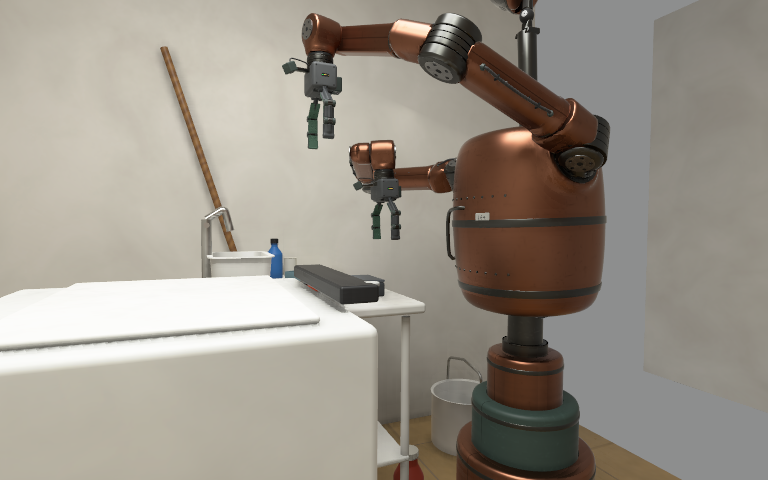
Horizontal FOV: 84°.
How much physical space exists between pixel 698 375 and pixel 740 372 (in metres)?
0.259

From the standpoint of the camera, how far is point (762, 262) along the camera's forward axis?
2.526 m

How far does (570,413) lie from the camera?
1120mm

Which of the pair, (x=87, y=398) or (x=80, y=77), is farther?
(x=80, y=77)

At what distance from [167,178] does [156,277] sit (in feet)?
1.439

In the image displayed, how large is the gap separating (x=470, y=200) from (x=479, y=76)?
14.21 inches

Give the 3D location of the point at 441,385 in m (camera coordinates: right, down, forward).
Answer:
(0.306, 0.774, 2.265)

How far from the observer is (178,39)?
187.4 cm

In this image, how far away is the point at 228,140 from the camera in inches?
77.55

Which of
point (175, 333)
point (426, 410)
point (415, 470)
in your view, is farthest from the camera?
point (426, 410)

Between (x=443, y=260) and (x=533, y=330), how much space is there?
1.274 meters

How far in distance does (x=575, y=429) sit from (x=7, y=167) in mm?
2191

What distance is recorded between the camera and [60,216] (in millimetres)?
1732

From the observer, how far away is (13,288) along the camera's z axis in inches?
66.19

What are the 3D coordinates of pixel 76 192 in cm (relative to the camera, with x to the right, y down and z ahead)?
(-126.3, -19.5, 175.0)

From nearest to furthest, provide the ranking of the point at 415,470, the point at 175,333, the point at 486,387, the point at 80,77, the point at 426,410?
the point at 175,333 → the point at 486,387 → the point at 415,470 → the point at 80,77 → the point at 426,410

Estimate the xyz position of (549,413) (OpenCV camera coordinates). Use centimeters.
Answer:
(43.2, 45.3, 111.2)

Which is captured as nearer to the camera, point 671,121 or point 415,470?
point 415,470

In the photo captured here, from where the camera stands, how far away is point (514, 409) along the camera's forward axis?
113.5 centimetres

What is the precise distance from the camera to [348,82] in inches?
85.95

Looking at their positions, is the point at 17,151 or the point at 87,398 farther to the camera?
the point at 17,151

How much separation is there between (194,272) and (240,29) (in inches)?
44.86

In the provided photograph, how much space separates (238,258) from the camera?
140.7 centimetres
